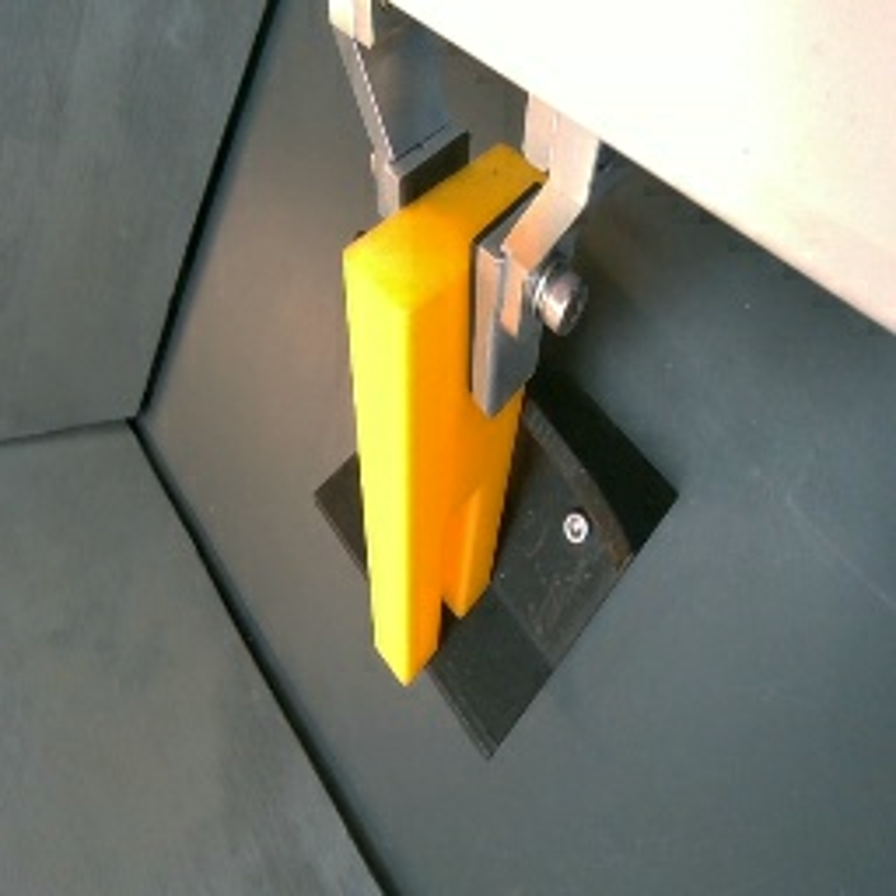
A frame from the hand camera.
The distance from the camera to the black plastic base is 0.166 m.
